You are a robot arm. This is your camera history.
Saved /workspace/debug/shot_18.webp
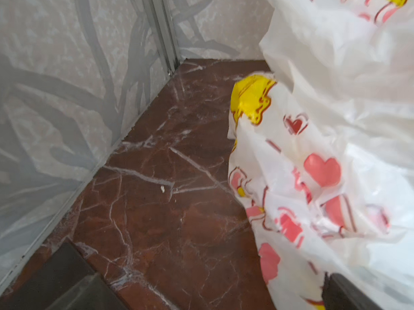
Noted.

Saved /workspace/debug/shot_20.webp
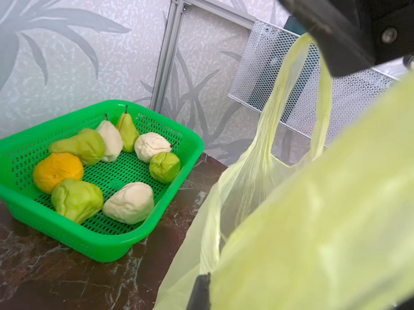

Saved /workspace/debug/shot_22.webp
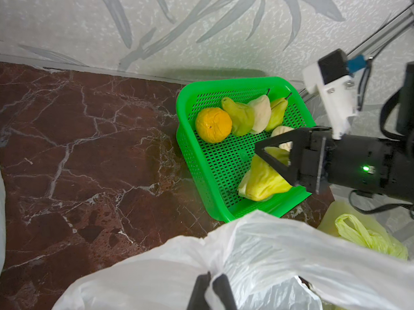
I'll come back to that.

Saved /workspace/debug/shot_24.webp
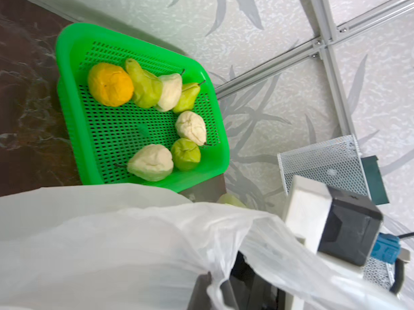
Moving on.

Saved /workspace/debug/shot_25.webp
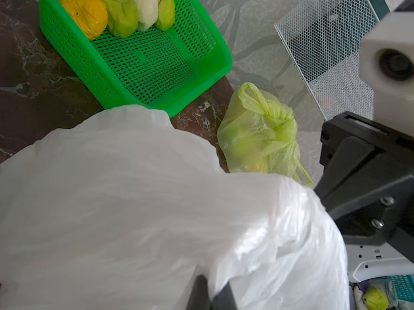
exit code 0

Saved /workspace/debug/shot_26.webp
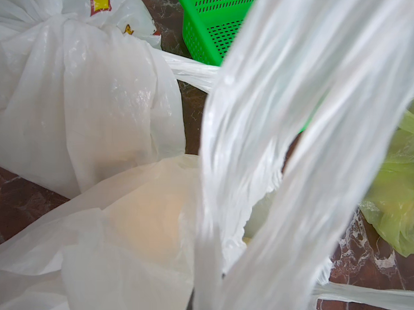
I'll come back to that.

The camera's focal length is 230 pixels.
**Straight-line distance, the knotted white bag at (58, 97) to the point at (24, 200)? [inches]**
5.5 inches

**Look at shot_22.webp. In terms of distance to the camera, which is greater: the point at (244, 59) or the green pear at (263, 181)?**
the point at (244, 59)

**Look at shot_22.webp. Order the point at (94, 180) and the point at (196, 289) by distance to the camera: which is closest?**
the point at (196, 289)

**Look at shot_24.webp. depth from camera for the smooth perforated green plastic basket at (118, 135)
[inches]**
17.4 inches

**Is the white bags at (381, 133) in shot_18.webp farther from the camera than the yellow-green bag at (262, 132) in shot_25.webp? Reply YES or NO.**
NO

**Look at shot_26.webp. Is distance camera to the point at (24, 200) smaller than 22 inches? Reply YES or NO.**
YES

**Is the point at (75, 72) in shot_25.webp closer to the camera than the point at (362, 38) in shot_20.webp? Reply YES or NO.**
NO

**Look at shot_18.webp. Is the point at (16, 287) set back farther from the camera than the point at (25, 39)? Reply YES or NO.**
NO

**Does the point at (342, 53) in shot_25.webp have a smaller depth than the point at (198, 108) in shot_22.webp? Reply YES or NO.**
NO

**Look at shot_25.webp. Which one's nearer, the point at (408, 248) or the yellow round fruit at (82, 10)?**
the point at (408, 248)

